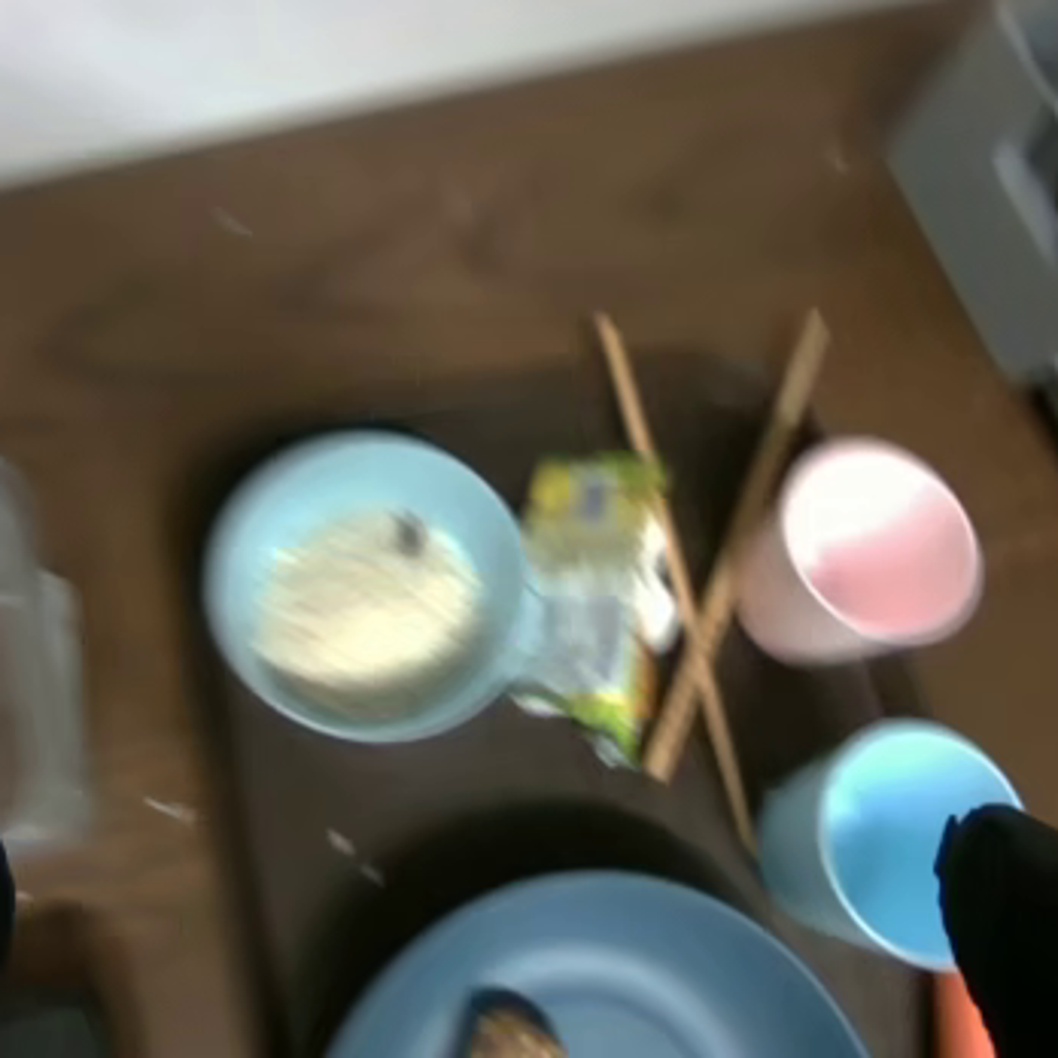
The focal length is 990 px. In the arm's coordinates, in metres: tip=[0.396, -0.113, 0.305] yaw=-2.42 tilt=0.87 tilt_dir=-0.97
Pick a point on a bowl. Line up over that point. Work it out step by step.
Bowl: pixel (345, 475)
Going straight down, the gripper lands at: (353, 916)
Gap right in the picture ≈ -0.015 m
Gap up in the picture ≈ 0.165 m
Picture right, in the arm's axes = (cos(yaw), sin(yaw)) = (cos(-2.42), sin(-2.42)) = (-0.751, -0.661)
Picture up, in the arm's axes = (-sin(yaw), cos(yaw)) = (0.661, -0.751)
Move = gap right × picture right + gap up × picture up = -0.015 × (-0.751, -0.661) + 0.165 × (0.661, -0.751) = (0.120, -0.114) m
New position = tip + move = (0.396, -0.113) + (0.120, -0.114) = (0.516, -0.227) m
Distance to move = √(0.120² + (-0.114)²) = 0.166 m
Lined up before moving (within 0.02 m)? 0.166 ≥ 0.02, so no
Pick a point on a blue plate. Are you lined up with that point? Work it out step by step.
Blue plate: pixel (658, 977)
Going straight down, the gripper lands at: (353, 916)
Gap right in the picture ≈ 0.116 m
Gap up in the picture ≈ -0.021 m
Picture right, in the arm's axes = (cos(yaw), sin(yaw)) = (cos(-2.42), sin(-2.42)) = (-0.751, -0.661)
Picture up, in the arm's axes = (-sin(yaw), cos(yaw)) = (0.661, -0.751)
Move = gap right × picture right + gap up × picture up = 0.116 × (-0.751, -0.661) + (-0.021) × (0.661, -0.751) = (-0.101, -0.061) m
New position = tip + move = (0.396, -0.113) + (-0.101, -0.061) = (0.295, -0.174) m
Distance to move = √((-0.101)² + (-0.061)²) = 0.118 m
Lined up (within 0.02 m)? 0.118 ≥ 0.02, so no
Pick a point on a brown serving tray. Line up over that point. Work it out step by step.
Brown serving tray: pixel (381, 831)
Going straight down, the gripper lands at: (353, 916)
Gap right in the picture ≈ 0.009 m
Gap up in the picture ≈ 0.031 m
Picture right, in the arm's axes = (cos(yaw), sin(yaw)) = (cos(-2.42), sin(-2.42)) = (-0.751, -0.661)
Picture up, in the arm's axes = (-sin(yaw), cos(yaw)) = (0.661, -0.751)
Move = gap right × picture right + gap up × picture up = 0.009 × (-0.751, -0.661) + 0.031 × (0.661, -0.751) = (0.014, -0.029) m
New position = tip + move = (0.396, -0.113) + (0.014, -0.029) = (0.410, -0.142) m
Distance to move = √(0.014² + (-0.029)²) = 0.032 m
Lined up before moving (within 0.02 m)? 0.032 ≥ 0.02, so no
